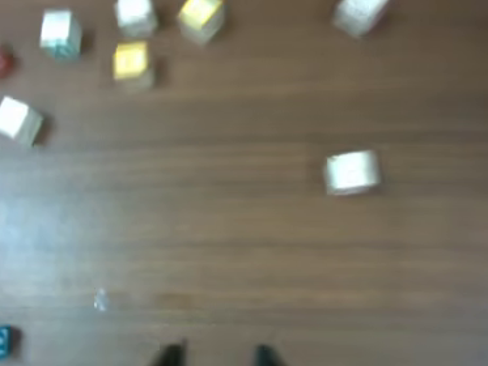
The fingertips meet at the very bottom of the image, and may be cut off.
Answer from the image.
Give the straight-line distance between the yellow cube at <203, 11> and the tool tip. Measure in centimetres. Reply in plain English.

The gap from the gripper tips to the yellow cube at <203, 11> is around 40.3 centimetres.

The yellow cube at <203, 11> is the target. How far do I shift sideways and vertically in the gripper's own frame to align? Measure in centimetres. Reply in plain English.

The in-plane displacement from the gripper axis to the yellow cube at <203, 11> amounts to 1.8 centimetres to the left and 7.5 centimetres up.

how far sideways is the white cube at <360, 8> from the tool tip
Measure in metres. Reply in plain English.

Relative to the jaws, the side-to-side position of the white cube at <360, 8> is 0.134 metres to the right.

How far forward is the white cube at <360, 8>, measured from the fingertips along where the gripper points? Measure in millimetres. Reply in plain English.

Projected onto the approach axis, the distance from the fingertips to the white cube at <360, 8> comes to 378 millimetres.

